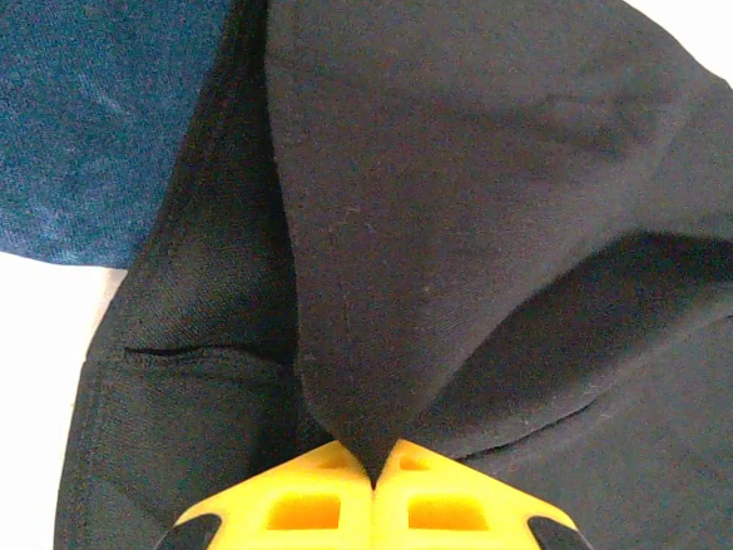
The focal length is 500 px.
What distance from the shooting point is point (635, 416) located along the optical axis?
265 millimetres

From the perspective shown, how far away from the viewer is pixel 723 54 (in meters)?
0.321

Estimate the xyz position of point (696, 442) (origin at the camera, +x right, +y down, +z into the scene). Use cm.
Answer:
(19.9, 10.1, 29.1)

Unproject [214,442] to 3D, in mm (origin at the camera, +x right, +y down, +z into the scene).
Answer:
(-53, 59, 173)

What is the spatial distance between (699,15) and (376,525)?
0.376m

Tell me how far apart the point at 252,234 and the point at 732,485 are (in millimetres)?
336

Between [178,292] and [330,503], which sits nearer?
[330,503]

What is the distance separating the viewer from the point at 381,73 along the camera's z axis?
0.188m

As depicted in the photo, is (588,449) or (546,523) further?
(588,449)

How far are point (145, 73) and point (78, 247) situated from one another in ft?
0.185

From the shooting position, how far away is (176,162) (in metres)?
0.157

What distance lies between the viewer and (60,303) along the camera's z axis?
0.536 feet

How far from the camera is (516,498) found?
0.223 feet

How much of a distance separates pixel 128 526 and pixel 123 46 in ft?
0.503

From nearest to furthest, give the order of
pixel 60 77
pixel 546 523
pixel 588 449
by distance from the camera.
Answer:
pixel 546 523 < pixel 60 77 < pixel 588 449

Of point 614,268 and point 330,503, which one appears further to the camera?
point 614,268

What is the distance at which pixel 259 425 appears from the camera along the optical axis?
0.586 feet

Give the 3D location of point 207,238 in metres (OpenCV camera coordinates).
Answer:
(-0.053, -0.012, 0.165)

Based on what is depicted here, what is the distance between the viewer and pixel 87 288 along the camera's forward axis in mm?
166

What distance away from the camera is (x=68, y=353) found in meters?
0.165

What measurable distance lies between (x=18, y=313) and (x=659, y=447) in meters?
0.316

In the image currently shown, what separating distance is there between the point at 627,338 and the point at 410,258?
4.96 inches

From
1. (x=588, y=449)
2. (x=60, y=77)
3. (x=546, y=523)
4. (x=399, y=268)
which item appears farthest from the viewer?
(x=588, y=449)
